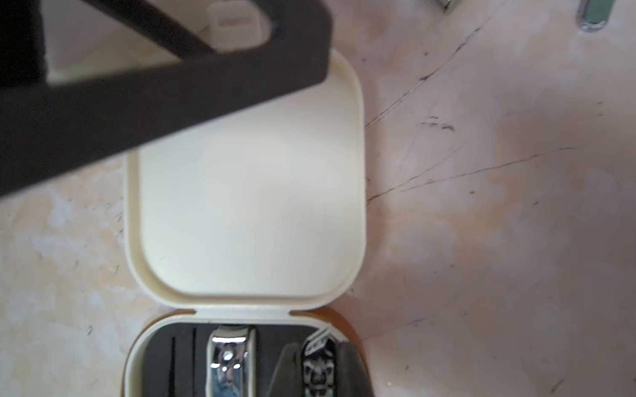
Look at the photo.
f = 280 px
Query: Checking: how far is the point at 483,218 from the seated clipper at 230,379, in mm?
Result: About 137 millimetres
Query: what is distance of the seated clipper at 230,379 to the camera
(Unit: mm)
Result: About 125 millimetres
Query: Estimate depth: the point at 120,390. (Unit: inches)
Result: About 5.5 inches
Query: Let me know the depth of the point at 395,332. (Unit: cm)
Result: About 13.5 centimetres
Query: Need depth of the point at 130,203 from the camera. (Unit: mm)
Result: About 146 millimetres
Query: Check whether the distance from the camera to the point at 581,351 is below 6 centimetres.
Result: No
